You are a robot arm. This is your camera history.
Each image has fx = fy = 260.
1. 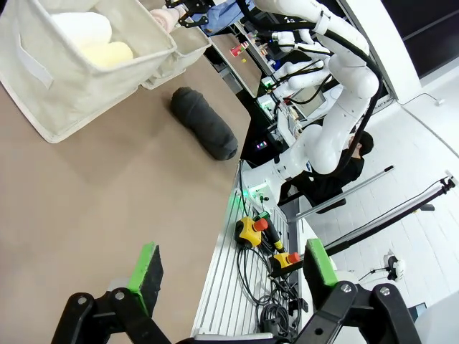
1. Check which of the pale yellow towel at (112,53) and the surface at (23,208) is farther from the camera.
pale yellow towel at (112,53)
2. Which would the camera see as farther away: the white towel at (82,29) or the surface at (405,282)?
surface at (405,282)
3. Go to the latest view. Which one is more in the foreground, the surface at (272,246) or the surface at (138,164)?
surface at (138,164)
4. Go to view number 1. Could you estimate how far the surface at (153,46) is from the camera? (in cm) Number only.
47.3
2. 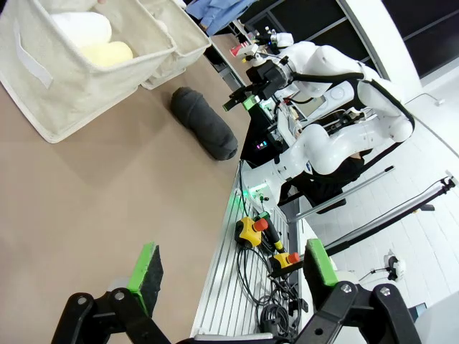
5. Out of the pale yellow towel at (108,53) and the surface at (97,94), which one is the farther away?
pale yellow towel at (108,53)
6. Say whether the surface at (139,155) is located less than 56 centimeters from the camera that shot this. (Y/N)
Y
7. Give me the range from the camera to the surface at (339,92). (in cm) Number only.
404.2
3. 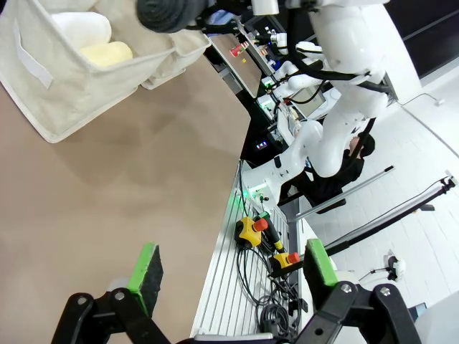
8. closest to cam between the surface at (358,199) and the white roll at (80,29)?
white roll at (80,29)
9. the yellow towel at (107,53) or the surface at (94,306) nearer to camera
surface at (94,306)
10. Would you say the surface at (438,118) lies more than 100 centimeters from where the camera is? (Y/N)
Y
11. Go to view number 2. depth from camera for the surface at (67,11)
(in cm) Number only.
34.8
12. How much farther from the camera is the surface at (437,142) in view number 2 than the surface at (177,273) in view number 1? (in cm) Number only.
199.1
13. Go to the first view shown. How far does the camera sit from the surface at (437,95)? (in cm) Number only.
291.5
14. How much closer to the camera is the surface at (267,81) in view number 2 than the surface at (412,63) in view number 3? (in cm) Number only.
253.6
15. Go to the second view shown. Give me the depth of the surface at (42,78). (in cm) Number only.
24.3
